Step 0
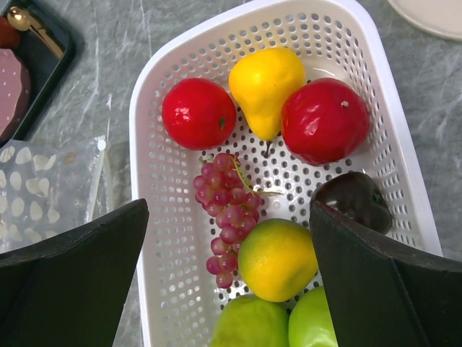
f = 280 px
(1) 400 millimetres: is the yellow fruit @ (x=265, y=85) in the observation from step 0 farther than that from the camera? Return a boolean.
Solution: false
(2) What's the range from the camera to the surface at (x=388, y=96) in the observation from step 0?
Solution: 200 millimetres
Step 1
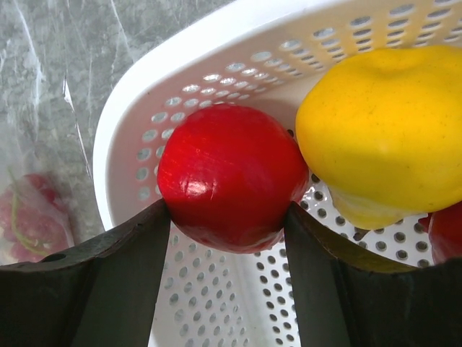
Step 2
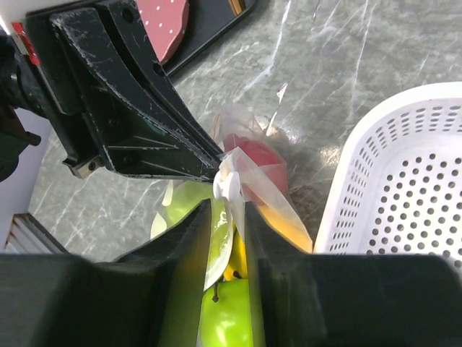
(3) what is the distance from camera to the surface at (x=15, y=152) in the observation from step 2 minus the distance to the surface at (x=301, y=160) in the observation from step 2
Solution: -132 millimetres
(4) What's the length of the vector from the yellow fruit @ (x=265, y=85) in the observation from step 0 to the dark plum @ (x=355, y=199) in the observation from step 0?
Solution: 129 millimetres
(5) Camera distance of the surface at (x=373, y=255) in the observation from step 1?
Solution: 80 millimetres
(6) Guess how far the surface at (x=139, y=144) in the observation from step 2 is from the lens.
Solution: 181 millimetres
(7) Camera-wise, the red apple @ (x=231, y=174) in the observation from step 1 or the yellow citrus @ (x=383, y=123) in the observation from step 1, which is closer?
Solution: the yellow citrus
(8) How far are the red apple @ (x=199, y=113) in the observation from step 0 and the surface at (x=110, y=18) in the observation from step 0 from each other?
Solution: 319 millimetres
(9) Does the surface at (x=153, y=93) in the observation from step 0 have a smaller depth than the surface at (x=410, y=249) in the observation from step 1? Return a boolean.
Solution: false
